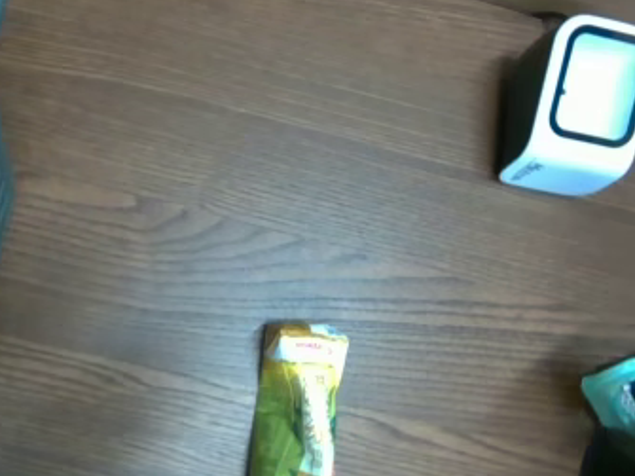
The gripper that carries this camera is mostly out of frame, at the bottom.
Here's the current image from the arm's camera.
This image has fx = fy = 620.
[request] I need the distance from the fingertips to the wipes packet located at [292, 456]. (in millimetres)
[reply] 344 mm
